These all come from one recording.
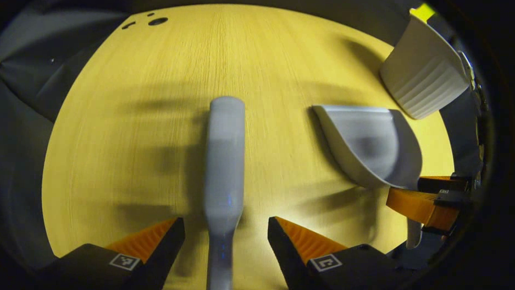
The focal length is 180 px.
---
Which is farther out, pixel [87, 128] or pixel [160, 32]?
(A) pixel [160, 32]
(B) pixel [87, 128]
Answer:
A
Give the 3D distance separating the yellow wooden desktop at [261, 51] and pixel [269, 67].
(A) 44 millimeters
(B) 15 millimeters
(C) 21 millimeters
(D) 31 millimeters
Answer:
A
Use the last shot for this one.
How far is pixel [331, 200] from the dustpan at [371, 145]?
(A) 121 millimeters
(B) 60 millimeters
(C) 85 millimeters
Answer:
A
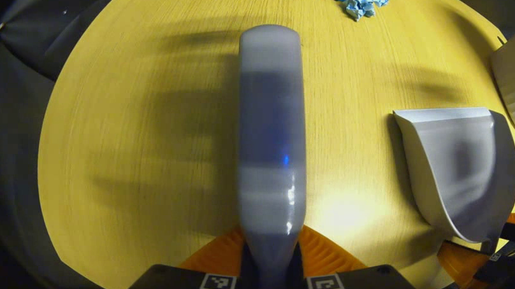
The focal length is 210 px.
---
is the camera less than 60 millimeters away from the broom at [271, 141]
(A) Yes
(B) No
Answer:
B
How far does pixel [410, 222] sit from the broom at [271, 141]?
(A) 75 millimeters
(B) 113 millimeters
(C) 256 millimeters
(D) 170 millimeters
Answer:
D
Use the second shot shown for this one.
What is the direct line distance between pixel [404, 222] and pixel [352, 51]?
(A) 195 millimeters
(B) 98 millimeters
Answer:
A
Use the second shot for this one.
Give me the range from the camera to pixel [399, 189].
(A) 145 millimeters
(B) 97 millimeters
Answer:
A
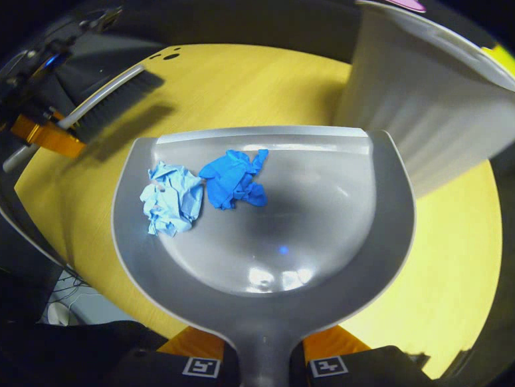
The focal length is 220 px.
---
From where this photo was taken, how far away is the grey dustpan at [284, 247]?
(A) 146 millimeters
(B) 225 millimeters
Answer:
A
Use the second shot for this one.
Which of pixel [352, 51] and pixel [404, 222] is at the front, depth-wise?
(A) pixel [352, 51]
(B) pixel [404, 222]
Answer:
B
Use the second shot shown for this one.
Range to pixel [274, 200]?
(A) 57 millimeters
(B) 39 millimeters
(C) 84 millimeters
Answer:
C
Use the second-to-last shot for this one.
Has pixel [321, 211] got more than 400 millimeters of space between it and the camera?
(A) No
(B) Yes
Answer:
A
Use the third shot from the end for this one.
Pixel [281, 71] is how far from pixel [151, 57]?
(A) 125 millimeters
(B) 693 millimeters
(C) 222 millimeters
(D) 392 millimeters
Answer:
C
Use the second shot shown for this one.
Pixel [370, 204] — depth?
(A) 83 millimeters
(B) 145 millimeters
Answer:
B
